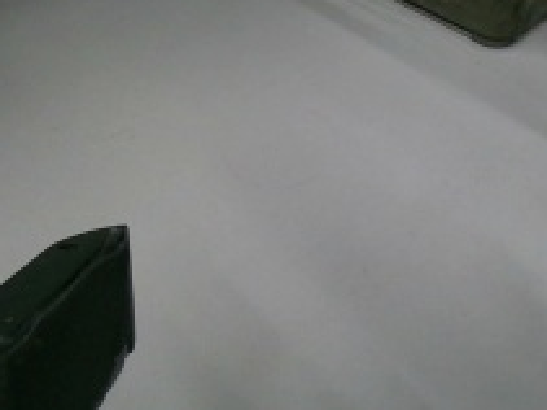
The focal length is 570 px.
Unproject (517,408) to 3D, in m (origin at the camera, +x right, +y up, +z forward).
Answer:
(0.057, -0.047, 0.127)

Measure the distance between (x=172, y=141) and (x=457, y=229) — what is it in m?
0.099

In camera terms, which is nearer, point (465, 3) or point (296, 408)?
point (296, 408)

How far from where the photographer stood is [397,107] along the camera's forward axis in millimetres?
197

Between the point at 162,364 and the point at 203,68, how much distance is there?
0.121 m

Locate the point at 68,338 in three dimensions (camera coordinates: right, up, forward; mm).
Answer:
(-25, -17, 72)

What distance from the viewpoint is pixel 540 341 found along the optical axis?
0.137m

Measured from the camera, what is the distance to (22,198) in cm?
18.6

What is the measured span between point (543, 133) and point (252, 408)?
129 mm

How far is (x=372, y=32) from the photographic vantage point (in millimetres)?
227

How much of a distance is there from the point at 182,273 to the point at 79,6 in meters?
0.159

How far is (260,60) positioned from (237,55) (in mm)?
10

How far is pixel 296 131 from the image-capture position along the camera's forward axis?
0.194 m

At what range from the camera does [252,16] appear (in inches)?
9.51

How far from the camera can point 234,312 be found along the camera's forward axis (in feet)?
0.496

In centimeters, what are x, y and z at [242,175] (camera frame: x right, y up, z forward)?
(-1.0, 1.0, 18.3)

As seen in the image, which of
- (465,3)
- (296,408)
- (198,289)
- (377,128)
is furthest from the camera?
(465,3)

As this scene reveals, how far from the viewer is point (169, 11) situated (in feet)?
0.820

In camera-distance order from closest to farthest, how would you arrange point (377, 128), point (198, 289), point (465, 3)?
point (198, 289) < point (377, 128) < point (465, 3)

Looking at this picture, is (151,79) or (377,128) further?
(151,79)

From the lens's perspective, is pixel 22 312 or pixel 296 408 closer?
pixel 22 312

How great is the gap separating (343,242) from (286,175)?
0.032 m

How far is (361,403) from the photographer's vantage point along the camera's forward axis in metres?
0.132
